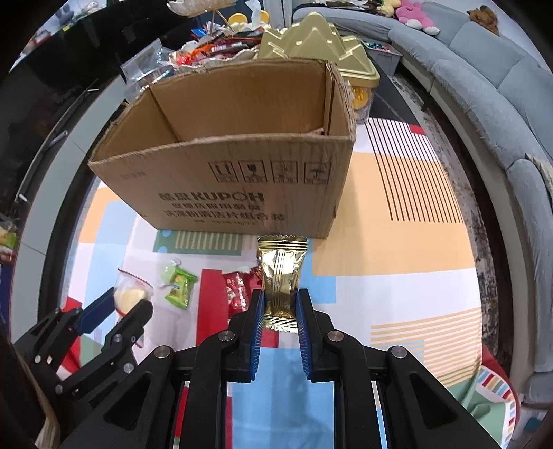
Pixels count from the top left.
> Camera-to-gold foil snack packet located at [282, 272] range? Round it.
Roughly 12 cm.
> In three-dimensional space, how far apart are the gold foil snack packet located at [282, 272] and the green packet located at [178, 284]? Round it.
About 17 cm.
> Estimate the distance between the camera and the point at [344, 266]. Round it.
Around 24 cm.
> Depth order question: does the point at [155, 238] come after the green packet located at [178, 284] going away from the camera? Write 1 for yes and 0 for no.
1
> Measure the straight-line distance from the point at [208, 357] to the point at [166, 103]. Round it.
approx 30 cm
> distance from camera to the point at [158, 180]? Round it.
16 cm, roughly.
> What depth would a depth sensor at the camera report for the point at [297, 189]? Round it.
Depth: 16 cm.
